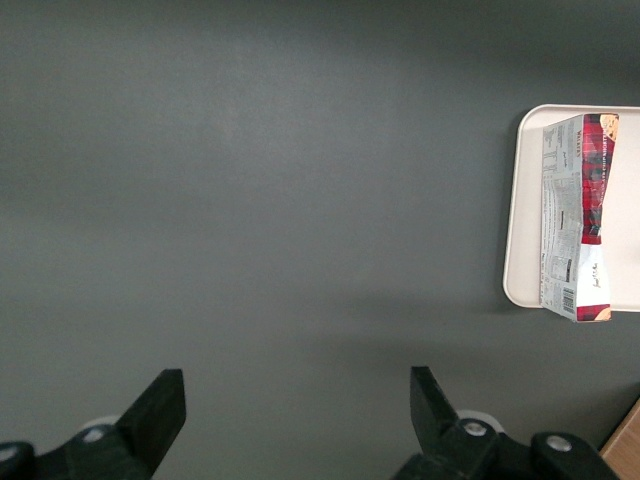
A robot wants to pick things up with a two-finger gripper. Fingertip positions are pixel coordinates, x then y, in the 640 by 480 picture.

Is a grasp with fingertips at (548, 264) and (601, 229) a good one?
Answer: Yes

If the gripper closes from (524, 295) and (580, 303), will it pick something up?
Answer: No

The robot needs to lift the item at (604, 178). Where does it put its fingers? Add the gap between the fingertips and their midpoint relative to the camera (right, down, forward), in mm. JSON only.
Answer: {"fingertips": [[548, 209], [605, 237]], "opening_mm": 77, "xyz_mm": [301, -25, 456]}

